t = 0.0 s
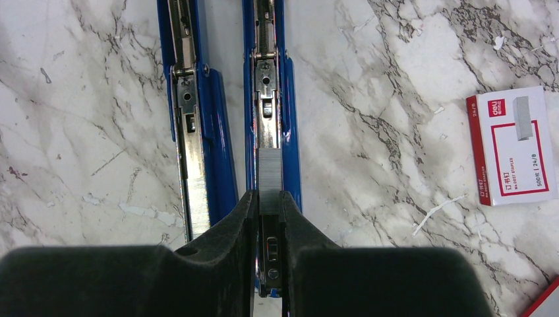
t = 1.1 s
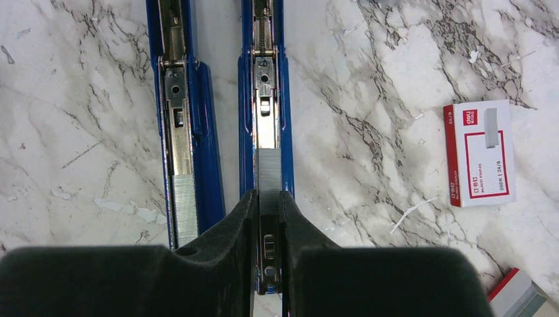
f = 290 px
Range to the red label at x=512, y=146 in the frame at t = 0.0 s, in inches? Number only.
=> 6.7
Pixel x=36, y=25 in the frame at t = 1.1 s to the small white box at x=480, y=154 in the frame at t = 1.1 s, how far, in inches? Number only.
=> 11.6
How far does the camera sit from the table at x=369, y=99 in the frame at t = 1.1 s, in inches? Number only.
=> 7.5
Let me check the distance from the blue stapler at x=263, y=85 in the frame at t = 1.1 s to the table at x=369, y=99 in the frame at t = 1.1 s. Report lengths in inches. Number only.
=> 3.0
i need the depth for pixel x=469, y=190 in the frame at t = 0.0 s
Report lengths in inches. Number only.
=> 7.1
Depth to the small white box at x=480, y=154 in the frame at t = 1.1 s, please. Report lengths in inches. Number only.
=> 7.3
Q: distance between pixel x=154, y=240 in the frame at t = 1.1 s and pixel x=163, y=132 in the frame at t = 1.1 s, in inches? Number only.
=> 2.9
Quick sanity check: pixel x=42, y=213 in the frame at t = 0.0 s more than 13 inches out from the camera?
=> No.
